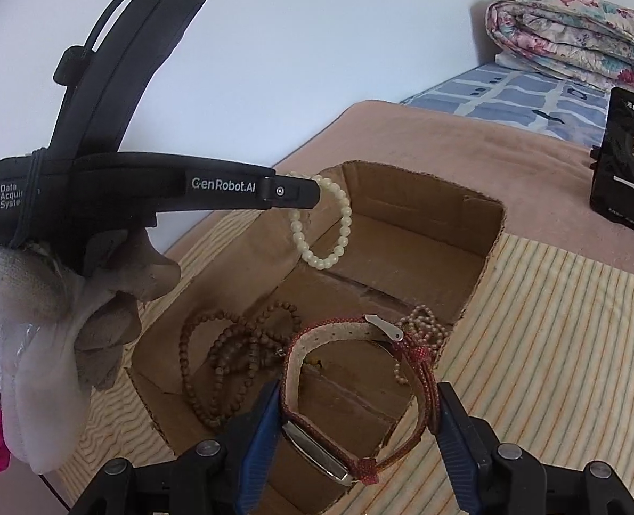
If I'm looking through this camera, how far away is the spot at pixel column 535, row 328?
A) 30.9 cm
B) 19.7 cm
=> B
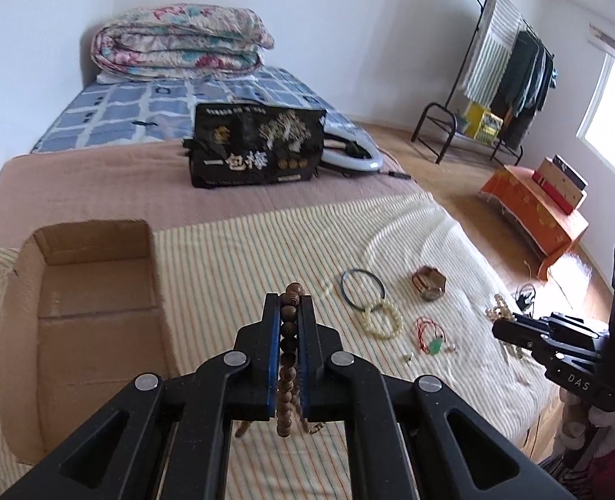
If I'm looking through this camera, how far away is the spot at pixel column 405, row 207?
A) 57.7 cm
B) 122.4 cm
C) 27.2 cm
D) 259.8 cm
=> A
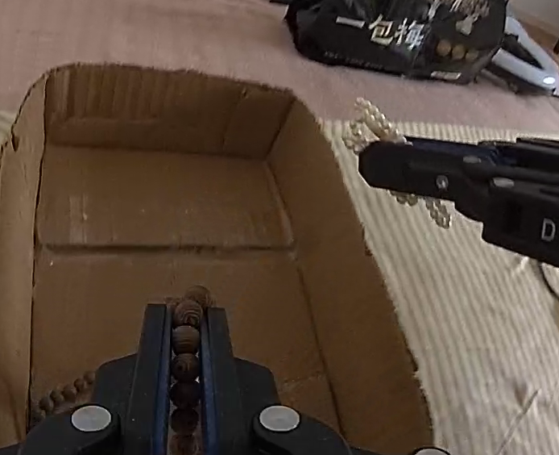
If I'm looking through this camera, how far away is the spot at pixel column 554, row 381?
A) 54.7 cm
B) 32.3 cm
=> B
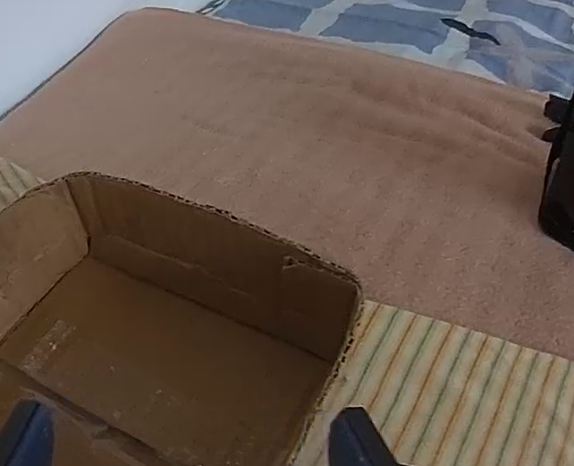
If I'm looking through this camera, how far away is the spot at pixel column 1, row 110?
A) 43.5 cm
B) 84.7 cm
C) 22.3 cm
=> A
